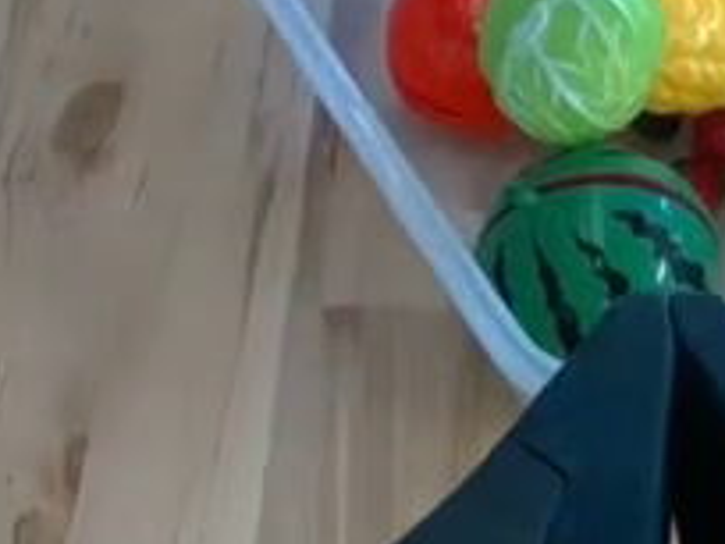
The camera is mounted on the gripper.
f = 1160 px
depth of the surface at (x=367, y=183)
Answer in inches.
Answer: 14.2 inches
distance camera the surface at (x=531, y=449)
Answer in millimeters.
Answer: 73 millimeters
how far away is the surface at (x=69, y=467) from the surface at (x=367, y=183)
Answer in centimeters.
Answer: 11.6 centimeters
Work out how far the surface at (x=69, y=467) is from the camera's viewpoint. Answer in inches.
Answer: 12.6 inches
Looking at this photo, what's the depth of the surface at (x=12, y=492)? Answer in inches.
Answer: 12.5 inches
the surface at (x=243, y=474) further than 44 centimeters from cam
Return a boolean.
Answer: False
